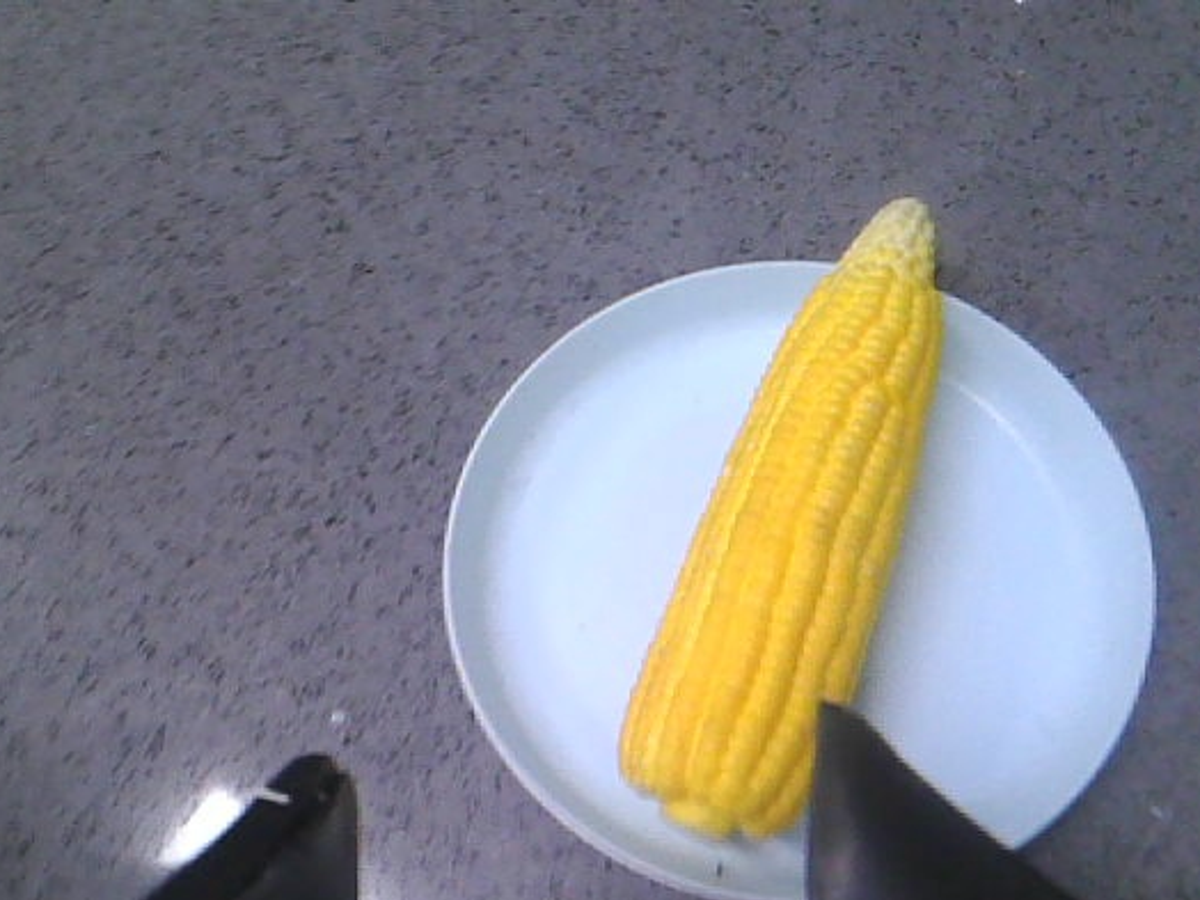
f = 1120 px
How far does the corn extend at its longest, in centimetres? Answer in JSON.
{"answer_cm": 18.0}
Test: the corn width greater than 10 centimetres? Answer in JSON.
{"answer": false}
